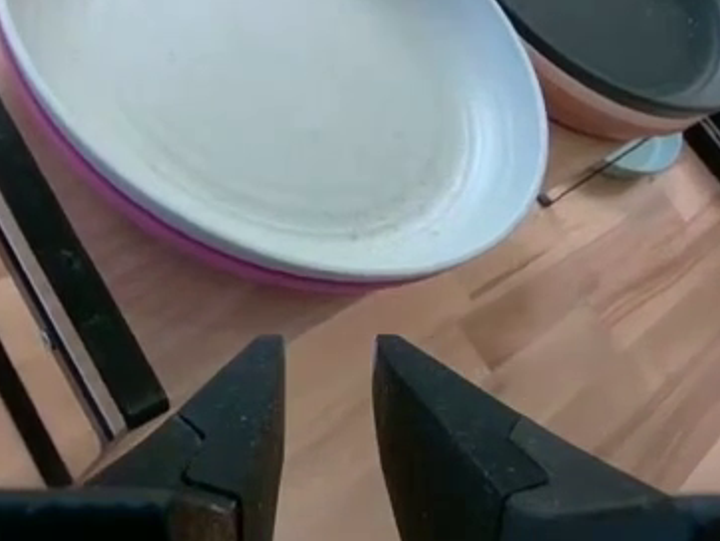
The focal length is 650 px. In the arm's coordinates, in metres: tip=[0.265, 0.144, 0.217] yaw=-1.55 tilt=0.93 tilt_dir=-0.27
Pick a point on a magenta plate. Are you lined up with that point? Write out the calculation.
Magenta plate: at (158, 225)
Going straight down, the gripper lands at: (120, 530)
Offset right in the image ≈ -0.025 m, after correcting for the viewing angle (in raw pixels, the point is right of the landing spot)
Offset up in the image ≈ 0.055 m
Image right, in the arm's axes = (cos(yaw), sin(yaw)) = (cos(-1.55), sin(-1.55)) = (0.021, -1.000)
Image up, in the arm's axes = (-sin(yaw), cos(yaw)) = (1.000, 0.021)
Move = offset right * image right + offset up * image up = -0.025 * (0.021, -1.000) + 0.055 * (1.000, 0.021) = (0.054, 0.026) m
New position = tip + move = (0.265, 0.144) + (0.054, 0.026) = (0.319, 0.170) m
Distance to move = sqrt(0.054^2 + 0.026^2) = 0.060 m
Lined up (within 0.02 m)? 0.060 >= 0.02, so no
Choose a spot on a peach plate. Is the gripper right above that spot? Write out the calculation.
Peach plate: at (569, 104)
Going straight down, the gripper lands at: (120, 530)
Offset right in the image ≈ 0.158 m
Offset up in the image ≈ 0.170 m
Image right, in the arm's axes = (cos(yaw), sin(yaw)) = (cos(-1.55), sin(-1.55)) = (0.021, -1.000)
Image up, in the arm's axes = (-sin(yaw), cos(yaw)) = (1.000, 0.021)
Move = offset right * image right + offset up * image up = 0.158 * (0.021, -1.000) + 0.170 * (1.000, 0.021) = (0.173, -0.154) m
New position = tip + move = (0.265, 0.144) + (0.173, -0.154) = (0.438, -0.010) m
Distance to move = sqrt(0.173^2 + (-0.154)^2) = 0.232 m
Lined up (within 0.02 m)? 0.232 >= 0.02, so no
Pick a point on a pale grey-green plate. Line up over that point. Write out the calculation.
Pale grey-green plate: at (257, 68)
Going straight down, the gripper lands at: (120, 530)
Offset right in the image ≈ 0.006 m
Offset up in the image ≈ 0.137 m
Image right, in the arm's axes = (cos(yaw), sin(yaw)) = (cos(-1.55), sin(-1.55)) = (0.021, -1.000)
Image up, in the arm's axes = (-sin(yaw), cos(yaw)) = (1.000, 0.021)
Move = offset right * image right + offset up * image up = 0.006 * (0.021, -1.000) + 0.137 * (1.000, 0.021) = (0.137, -0.003) m
New position = tip + move = (0.265, 0.144) + (0.137, -0.003) = (0.402, 0.141) m
Distance to move = sqrt(0.137^2 + (-0.003)^2) = 0.137 m
Lined up before moving (within 0.02 m)? 0.137 >= 0.02, so no
